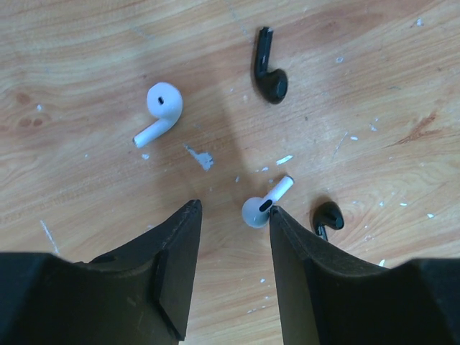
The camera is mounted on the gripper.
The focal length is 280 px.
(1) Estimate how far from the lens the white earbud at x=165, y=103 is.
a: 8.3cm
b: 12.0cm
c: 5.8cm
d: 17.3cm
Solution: b
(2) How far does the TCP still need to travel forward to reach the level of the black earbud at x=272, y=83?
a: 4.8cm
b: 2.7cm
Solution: b
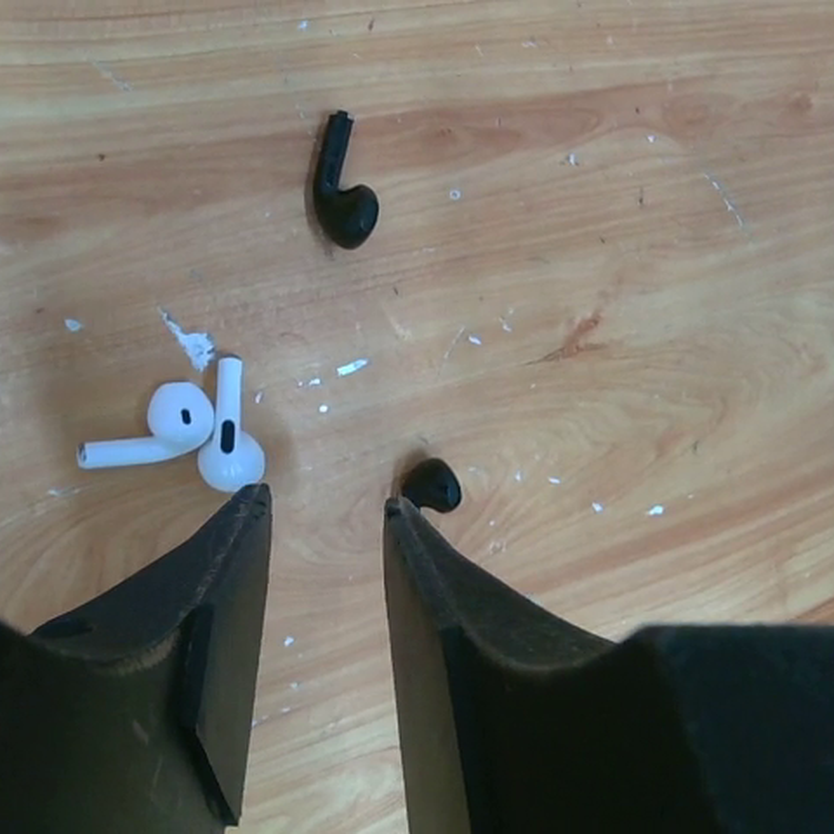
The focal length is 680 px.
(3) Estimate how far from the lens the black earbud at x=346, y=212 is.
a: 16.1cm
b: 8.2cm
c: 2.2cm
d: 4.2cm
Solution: a
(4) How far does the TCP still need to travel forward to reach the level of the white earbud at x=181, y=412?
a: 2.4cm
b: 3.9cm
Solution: a
